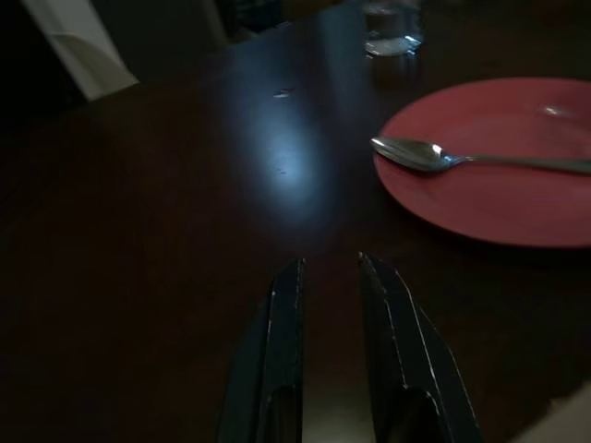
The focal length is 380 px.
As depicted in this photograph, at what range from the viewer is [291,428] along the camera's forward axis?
0.226 ft

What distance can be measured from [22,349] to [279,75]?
433mm

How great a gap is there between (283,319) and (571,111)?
346mm

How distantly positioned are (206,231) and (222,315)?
0.089 metres

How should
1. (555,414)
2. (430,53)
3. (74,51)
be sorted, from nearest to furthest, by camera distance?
1. (555,414)
2. (430,53)
3. (74,51)

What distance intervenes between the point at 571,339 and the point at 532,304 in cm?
2.4

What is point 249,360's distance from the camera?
7.1 centimetres

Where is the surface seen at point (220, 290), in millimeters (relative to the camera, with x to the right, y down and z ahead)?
(-56, 49, 266)

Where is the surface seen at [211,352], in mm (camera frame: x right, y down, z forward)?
(-54, 81, 231)

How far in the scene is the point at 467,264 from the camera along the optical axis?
9.28 inches

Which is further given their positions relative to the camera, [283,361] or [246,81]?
[246,81]

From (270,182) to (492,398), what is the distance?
0.238 metres

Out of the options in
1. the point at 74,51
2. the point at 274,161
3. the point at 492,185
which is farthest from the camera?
the point at 74,51

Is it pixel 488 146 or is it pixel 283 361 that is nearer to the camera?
pixel 283 361

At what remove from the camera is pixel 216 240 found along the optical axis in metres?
0.305

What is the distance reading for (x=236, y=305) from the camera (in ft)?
0.832

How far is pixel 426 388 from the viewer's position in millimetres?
65

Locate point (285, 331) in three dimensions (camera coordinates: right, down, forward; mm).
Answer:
(-3, 22, 75)

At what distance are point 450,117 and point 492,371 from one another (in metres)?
0.235

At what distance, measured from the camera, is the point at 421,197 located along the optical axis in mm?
273

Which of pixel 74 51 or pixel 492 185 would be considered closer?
pixel 492 185

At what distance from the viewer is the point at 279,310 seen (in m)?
0.080

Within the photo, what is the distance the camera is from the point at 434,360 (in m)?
0.070
